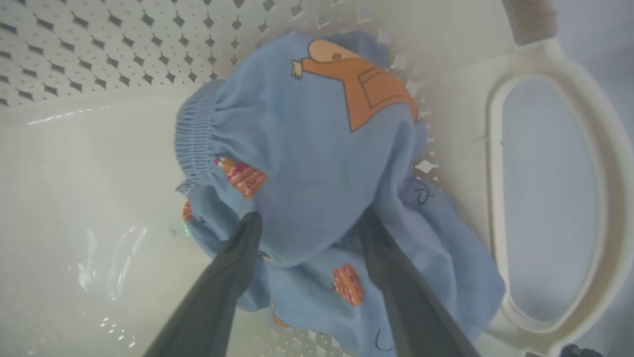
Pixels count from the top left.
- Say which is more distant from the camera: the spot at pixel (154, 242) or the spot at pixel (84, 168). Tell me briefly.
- the spot at pixel (154, 242)
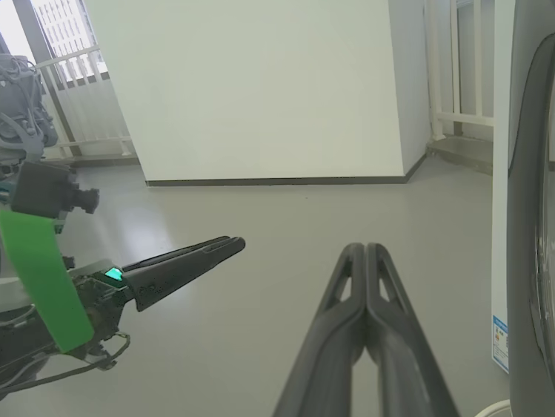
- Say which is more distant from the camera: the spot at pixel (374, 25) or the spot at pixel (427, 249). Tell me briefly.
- the spot at pixel (374, 25)
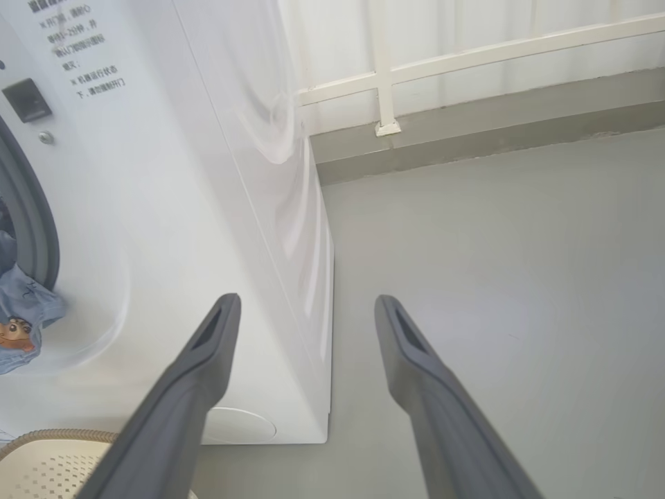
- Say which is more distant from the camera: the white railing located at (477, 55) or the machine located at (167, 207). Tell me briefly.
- the white railing
